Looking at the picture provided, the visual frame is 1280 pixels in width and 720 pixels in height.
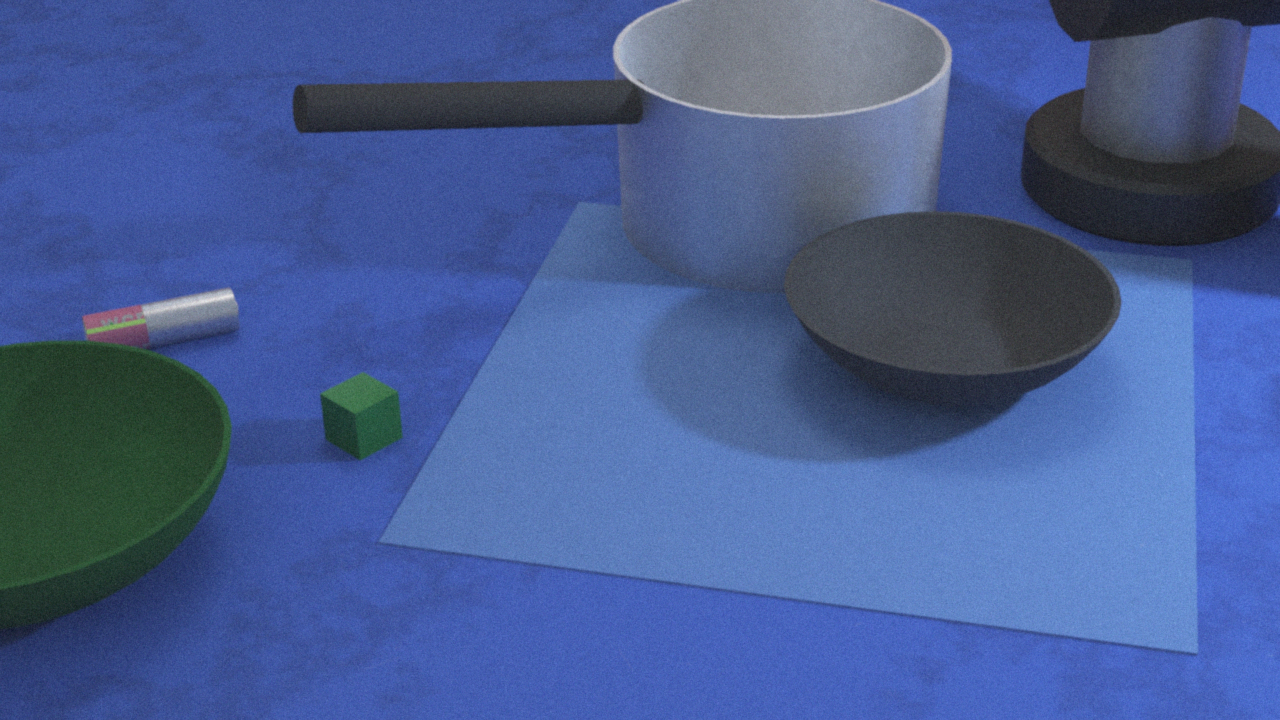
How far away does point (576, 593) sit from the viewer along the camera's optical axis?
2.430 ft

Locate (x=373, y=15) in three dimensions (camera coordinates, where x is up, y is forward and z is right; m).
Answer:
(0.230, 1.270, -0.178)

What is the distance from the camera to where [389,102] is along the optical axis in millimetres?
863

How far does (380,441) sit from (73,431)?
0.427ft

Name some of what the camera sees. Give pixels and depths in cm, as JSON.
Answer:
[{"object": "pot", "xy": [714, 163], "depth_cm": 90.8}, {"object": "bowl", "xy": [951, 304], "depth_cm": 91.3}]

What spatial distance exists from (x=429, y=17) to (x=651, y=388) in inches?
19.25

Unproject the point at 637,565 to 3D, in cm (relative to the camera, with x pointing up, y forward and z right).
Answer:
(-8.1, 75.4, -0.1)

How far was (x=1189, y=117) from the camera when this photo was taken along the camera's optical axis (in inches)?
38.01

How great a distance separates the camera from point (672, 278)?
95.3cm

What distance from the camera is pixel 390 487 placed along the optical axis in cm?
80.4

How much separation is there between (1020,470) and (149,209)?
1.635 ft

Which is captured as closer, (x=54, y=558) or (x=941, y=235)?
(x=54, y=558)

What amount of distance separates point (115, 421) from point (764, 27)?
1.390 ft

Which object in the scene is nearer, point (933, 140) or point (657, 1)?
point (933, 140)

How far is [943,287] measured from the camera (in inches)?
36.11

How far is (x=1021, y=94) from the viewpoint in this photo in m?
1.143

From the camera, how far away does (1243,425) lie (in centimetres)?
83.4

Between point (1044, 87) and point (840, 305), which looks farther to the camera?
point (1044, 87)
